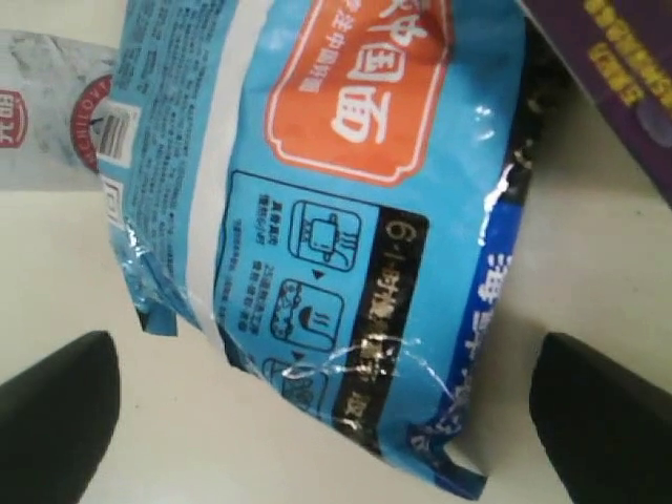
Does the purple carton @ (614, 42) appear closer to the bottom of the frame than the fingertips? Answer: no
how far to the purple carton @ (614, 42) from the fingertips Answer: 8.5 cm
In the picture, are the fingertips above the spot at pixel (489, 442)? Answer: yes
